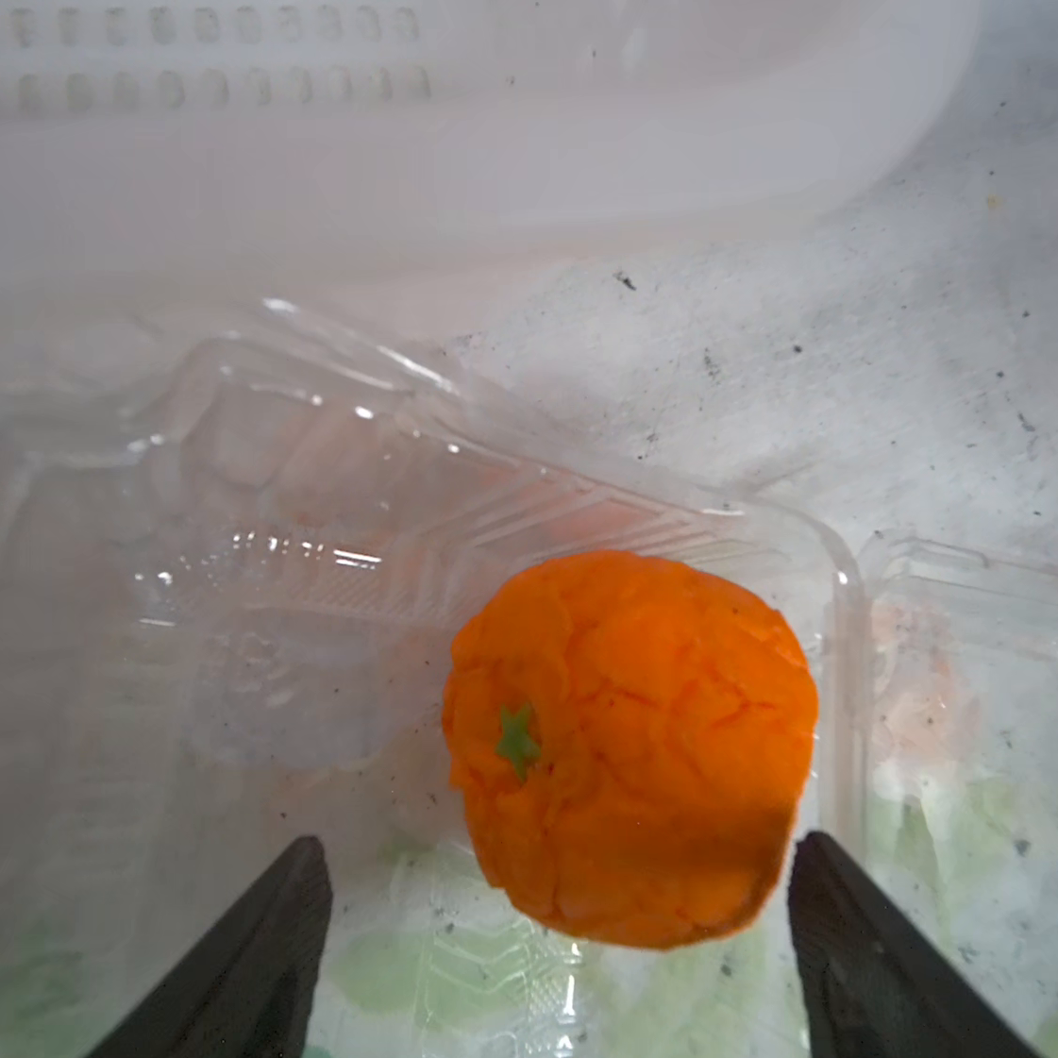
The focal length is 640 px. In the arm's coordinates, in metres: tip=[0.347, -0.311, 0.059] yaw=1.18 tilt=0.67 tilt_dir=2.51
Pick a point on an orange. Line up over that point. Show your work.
Orange: pixel (627, 747)
Spot straight below the gripper: (569, 875)
Error right in the picture ≈ 0.008 m
Error up in the picture ≈ 0.018 m
Picture right, in the arm's axes = (cos(yaw), sin(yaw)) = (cos(1.18), sin(1.18)) = (0.381, 0.925)
Picture up, in the arm's axes = (-sin(yaw), cos(yaw)) = (-0.925, 0.381)
Move = error right × picture right + error up × picture up = 0.008 × (0.381, 0.925) + 0.018 × (-0.925, 0.381) = (-0.014, 0.014) m
Goal = tip + move = (0.347, -0.311) + (-0.014, 0.014) = (0.333, -0.297) m
Length of the move = √((-0.014)² + 0.014²) = 0.01980 m
Lined up to begin with (within 0.02 m)? 0.01980 < 0.02, so yes
